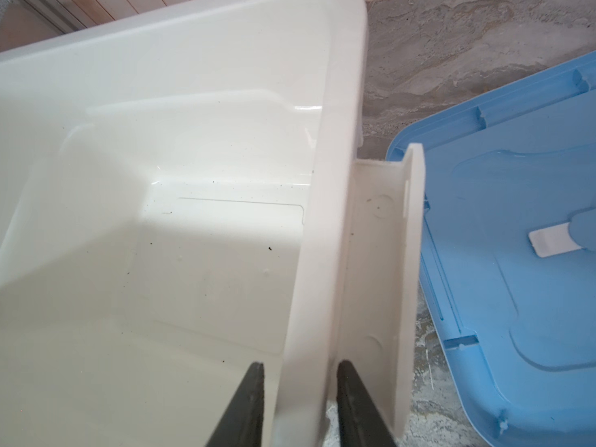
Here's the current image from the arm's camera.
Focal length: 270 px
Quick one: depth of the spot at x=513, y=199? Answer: Estimated at 21.6 centimeters.
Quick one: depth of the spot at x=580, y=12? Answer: Estimated at 23.9 centimeters.
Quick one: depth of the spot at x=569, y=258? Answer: Estimated at 19.5 centimeters.
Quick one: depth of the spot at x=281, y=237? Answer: Estimated at 27.2 centimeters.
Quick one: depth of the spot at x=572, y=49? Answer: Estimated at 23.3 centimeters.
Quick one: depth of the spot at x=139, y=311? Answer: Estimated at 30.6 centimeters.
